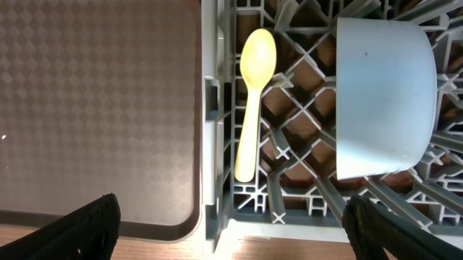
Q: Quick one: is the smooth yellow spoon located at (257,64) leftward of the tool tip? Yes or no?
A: no
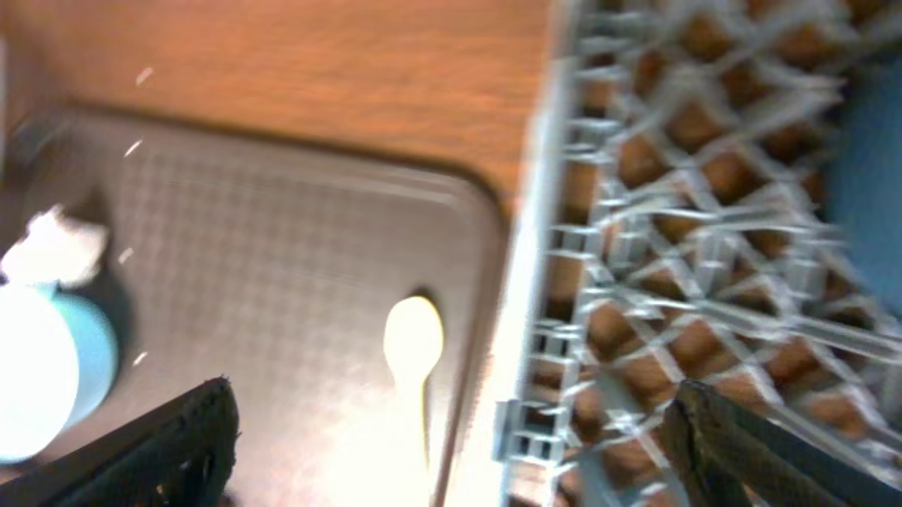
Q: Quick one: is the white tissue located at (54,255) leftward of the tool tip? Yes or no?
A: yes
